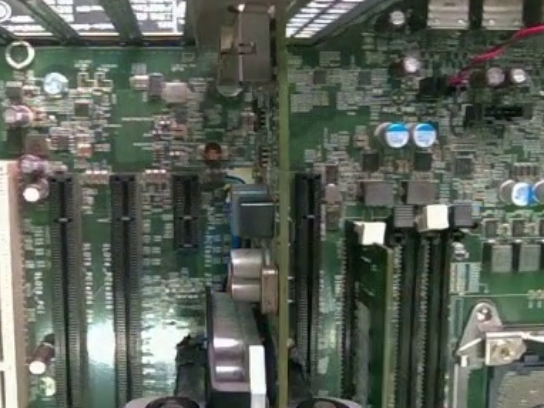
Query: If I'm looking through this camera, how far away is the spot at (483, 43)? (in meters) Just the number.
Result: 0.202
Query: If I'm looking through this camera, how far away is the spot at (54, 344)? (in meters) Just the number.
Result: 0.188
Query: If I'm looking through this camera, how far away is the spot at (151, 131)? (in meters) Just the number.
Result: 0.186
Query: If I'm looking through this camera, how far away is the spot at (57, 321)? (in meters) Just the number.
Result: 0.187
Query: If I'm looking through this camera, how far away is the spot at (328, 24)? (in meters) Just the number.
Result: 0.158
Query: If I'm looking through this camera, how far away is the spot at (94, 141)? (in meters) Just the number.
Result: 0.183
